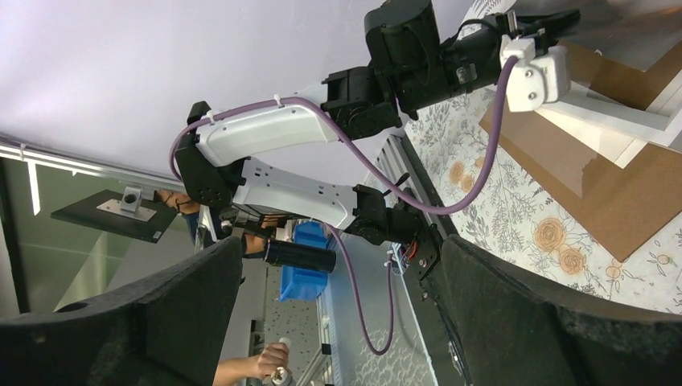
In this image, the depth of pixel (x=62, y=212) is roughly 76 cm.
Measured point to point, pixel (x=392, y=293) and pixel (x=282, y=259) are 42 cm apart.
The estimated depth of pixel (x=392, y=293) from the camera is 69 cm.
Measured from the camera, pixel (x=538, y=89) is 29 cm away.
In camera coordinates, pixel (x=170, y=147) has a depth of 84 cm.
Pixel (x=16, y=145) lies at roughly 78 cm from the camera.
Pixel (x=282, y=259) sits 100 cm from the camera.
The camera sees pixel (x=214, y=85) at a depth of 76 cm.
